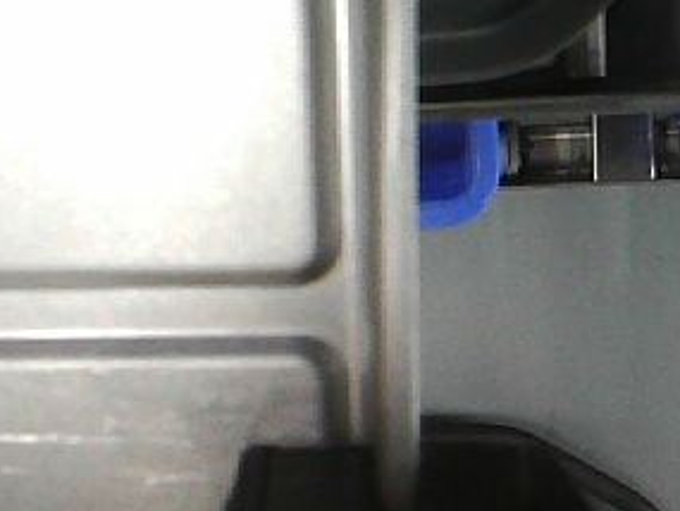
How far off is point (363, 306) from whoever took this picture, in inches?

Approximately 4.9 inches

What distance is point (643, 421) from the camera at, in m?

Approximately 1.110 metres

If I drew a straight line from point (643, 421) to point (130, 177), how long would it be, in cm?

Approximately 104.3 centimetres

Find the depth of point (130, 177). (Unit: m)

Approximately 0.126 metres

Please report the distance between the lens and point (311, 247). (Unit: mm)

Approximately 125 millimetres

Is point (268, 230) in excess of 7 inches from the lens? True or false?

False

